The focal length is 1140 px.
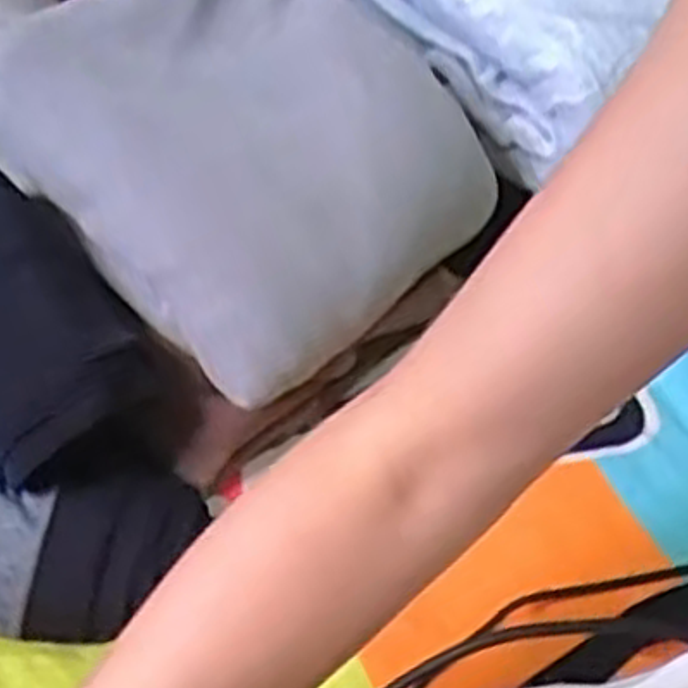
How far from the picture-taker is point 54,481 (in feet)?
1.856

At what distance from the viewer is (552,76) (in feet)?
2.374

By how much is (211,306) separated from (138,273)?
4.2 cm

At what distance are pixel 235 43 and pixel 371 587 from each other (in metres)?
0.403

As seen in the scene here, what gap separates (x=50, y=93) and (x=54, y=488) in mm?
212

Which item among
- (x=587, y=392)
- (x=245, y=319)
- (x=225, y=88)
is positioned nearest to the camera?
(x=587, y=392)

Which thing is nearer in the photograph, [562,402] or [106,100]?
[562,402]

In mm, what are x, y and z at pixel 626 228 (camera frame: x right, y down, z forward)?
(69, -28, 288)

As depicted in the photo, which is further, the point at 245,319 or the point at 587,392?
the point at 245,319

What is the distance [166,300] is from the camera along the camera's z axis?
24.00 inches

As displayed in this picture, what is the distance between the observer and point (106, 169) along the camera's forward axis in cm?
63.0

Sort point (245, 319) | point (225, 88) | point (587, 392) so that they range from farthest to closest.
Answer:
point (225, 88) → point (245, 319) → point (587, 392)

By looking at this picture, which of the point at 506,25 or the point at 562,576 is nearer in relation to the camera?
the point at 562,576

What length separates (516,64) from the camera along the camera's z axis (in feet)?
2.442

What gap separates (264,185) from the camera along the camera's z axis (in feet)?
2.167

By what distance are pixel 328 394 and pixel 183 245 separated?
14.1 cm

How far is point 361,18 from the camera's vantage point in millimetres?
752

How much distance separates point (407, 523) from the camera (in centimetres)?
36.7

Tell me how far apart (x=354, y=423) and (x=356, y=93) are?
1.271 feet

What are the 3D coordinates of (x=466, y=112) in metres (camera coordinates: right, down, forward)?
(0.080, -0.150, 0.782)

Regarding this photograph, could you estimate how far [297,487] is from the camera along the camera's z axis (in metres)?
0.363

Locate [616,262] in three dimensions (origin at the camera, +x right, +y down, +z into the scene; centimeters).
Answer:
(6.9, -2.0, 29.5)

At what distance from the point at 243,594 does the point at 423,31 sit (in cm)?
53.1
